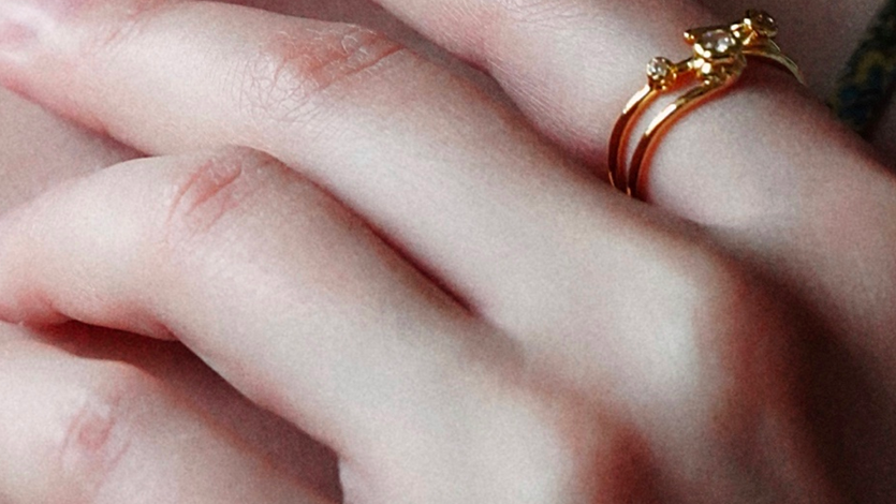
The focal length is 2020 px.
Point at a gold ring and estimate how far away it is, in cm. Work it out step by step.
Pixel: (703, 78)
Edges: (608, 161), (768, 15)
Apparent size = √((768 - 608)² + (161 - 15)²) = 217 px
Real size ≈ 1.9 cm
Depth = focal length · real size / apparent size = 2020 · 1.9 / 217 = 17.7 cm
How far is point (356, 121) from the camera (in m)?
0.170
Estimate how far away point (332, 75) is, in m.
0.173
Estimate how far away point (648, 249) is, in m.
0.164
